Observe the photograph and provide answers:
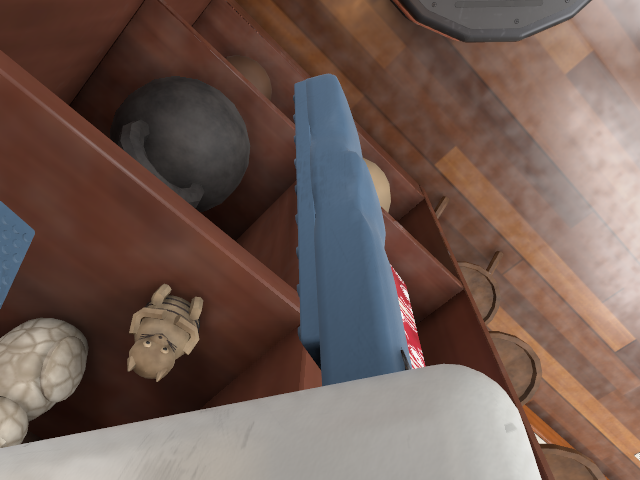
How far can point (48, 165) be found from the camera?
1.040ft

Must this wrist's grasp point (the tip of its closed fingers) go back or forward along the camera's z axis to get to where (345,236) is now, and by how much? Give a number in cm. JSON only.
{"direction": "back", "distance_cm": 4.8}

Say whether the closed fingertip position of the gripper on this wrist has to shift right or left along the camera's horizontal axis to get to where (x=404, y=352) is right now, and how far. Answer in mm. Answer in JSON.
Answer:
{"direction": "right", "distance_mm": 17}

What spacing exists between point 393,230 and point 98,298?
509 mm

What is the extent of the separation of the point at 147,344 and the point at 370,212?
0.253 metres

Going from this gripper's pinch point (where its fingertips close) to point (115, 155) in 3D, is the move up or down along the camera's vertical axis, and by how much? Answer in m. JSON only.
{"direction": "up", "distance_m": 0.022}

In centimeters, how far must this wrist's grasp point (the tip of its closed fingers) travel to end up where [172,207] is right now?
21.9

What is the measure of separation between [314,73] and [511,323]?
92.5 cm

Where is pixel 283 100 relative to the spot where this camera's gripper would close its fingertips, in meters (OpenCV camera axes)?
(-0.078, -0.279, 0.967)

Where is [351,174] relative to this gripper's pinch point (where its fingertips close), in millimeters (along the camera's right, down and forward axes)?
(10, 20, -38)

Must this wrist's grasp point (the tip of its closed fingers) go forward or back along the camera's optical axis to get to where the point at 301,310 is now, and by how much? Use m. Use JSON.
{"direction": "back", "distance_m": 0.054}

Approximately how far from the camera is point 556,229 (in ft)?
4.366

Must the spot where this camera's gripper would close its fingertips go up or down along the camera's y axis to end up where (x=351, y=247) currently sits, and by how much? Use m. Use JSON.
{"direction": "down", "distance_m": 0.034}

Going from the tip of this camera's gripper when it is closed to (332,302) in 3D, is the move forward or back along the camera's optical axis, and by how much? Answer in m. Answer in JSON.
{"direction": "back", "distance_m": 0.056}

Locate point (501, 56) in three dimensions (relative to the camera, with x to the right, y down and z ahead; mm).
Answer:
(420, -425, 1138)

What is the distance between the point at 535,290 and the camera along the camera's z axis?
55.86 inches

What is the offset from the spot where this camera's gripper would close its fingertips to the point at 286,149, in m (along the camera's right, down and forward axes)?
(-0.046, -0.101, 0.596)

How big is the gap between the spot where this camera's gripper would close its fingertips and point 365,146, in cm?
103.1

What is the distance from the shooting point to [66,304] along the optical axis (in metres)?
0.366

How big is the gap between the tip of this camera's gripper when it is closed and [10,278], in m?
0.099
